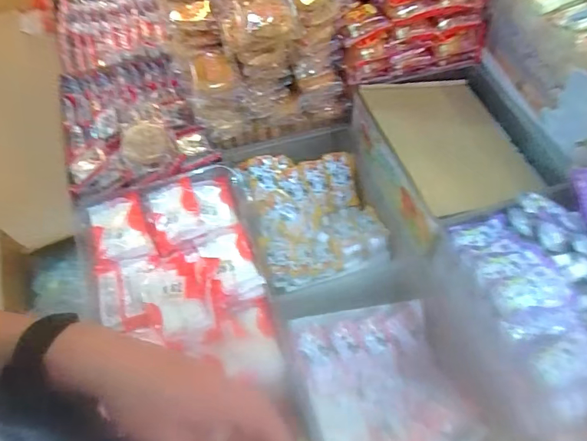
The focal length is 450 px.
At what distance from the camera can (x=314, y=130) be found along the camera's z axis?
850mm

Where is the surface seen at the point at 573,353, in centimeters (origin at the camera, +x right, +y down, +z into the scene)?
(32.4, 15.4, 50.8)

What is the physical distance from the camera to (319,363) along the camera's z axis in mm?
677

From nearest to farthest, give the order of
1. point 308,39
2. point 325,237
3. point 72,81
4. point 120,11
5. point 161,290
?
point 161,290 < point 308,39 < point 325,237 < point 72,81 < point 120,11

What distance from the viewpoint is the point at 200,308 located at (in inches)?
24.22

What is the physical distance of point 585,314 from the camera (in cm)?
56.2

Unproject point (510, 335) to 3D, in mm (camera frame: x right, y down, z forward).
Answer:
(264, 140, 538)

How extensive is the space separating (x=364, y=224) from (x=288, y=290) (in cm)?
18.4

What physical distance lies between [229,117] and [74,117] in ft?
1.00

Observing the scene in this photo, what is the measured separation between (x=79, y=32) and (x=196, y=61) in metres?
0.51

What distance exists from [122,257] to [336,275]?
0.34 meters

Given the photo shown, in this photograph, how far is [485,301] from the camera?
1.879 feet

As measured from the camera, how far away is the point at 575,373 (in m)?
0.50

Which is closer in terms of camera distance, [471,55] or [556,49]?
[556,49]

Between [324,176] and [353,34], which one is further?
[324,176]

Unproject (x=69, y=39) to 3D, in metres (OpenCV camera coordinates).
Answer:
(-0.524, -0.423, 1.084)

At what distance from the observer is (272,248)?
2.520 feet

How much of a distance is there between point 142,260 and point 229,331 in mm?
176

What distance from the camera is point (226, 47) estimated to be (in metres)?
0.71

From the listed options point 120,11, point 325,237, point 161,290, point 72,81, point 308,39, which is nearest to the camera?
point 161,290

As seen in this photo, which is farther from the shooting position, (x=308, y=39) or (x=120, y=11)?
(x=120, y=11)

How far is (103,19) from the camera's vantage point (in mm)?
1118

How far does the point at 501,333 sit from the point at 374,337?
212 mm
